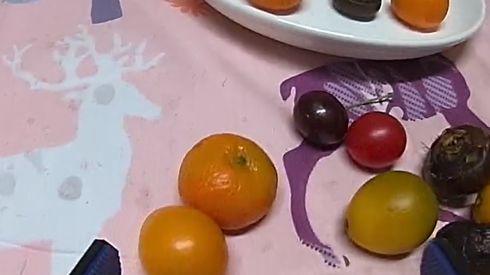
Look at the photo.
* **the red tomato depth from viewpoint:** 20.5 centimetres
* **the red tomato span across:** 3.1 centimetres
